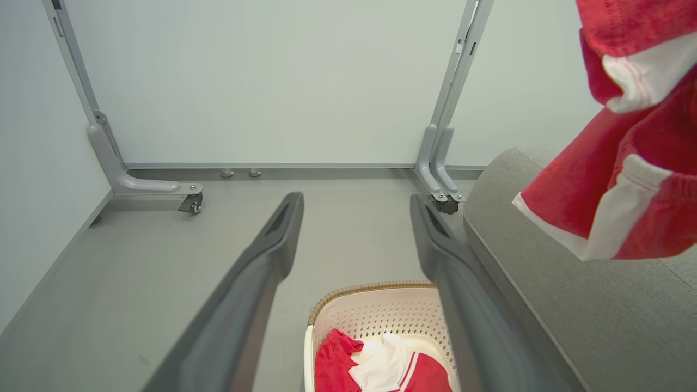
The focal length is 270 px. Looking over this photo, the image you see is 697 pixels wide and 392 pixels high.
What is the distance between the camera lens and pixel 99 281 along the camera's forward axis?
552mm

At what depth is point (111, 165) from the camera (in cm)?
61.6

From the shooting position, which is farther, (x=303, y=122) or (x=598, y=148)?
(x=303, y=122)

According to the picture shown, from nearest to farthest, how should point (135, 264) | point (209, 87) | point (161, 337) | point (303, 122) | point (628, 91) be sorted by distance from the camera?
point (628, 91) < point (161, 337) < point (135, 264) < point (209, 87) < point (303, 122)

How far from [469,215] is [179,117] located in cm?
81.1

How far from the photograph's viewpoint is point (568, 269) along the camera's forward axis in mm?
427

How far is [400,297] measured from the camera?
1.564 ft

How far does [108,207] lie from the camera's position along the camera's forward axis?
711mm

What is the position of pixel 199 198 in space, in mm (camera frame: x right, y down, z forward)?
(-407, 29, 723)

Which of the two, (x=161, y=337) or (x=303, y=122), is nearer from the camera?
(x=161, y=337)

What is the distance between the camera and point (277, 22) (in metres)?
0.632

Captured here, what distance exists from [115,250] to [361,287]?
604mm

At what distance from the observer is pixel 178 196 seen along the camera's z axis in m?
0.730

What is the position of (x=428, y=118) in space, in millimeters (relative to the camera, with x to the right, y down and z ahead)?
(266, -228, 879)

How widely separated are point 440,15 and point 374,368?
0.846m

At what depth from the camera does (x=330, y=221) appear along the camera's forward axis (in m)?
0.782

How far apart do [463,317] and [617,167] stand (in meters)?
0.170

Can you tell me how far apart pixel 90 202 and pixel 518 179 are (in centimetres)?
93.3

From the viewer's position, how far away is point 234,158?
2.668 ft

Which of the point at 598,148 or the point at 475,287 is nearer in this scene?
the point at 475,287

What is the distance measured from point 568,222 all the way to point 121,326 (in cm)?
71.5

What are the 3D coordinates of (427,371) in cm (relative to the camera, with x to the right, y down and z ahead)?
(14.1, 32.9, 46.5)

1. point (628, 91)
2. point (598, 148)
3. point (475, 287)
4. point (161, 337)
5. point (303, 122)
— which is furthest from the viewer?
point (303, 122)
